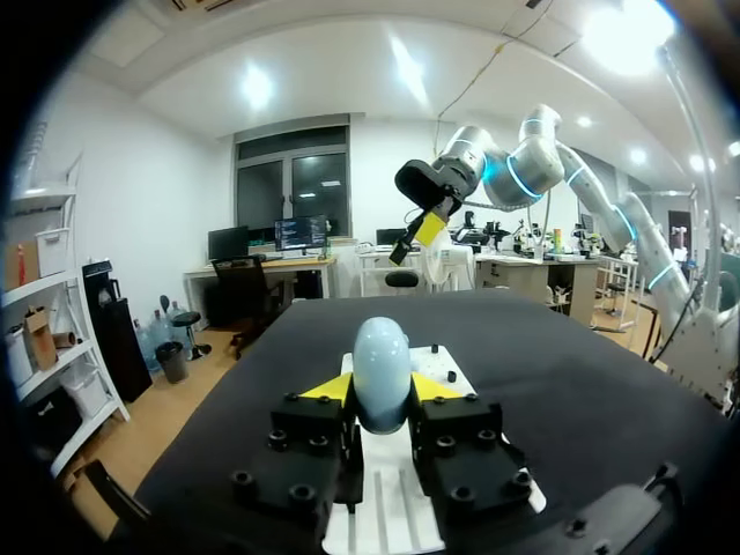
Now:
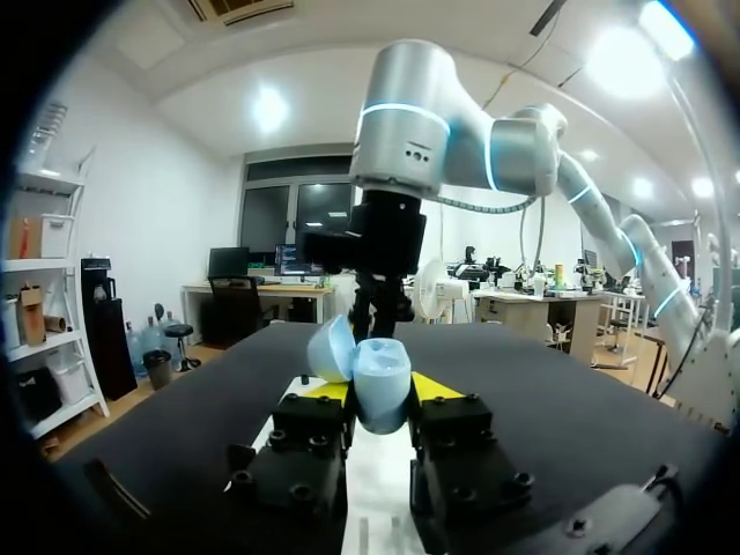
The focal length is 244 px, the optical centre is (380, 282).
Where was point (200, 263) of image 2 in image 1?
[199, 247]
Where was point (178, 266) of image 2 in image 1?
[178, 254]
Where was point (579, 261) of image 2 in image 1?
[577, 226]
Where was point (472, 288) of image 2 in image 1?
[474, 252]
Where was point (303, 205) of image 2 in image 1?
[297, 178]
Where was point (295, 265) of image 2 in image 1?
[295, 239]
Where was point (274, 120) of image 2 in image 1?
[263, 99]
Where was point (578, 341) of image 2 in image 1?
[578, 304]
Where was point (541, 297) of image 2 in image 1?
[541, 261]
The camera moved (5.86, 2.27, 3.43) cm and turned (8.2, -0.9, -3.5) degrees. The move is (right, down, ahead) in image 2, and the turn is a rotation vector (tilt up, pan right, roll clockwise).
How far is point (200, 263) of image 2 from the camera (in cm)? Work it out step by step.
In image 1: (199, 247)
Lens distortion: too large to triangulate
Depth by eye: about 214.8 cm
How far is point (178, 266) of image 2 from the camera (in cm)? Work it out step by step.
In image 1: (178, 254)
Lens distortion: too large to triangulate
Depth by eye: about 182.0 cm
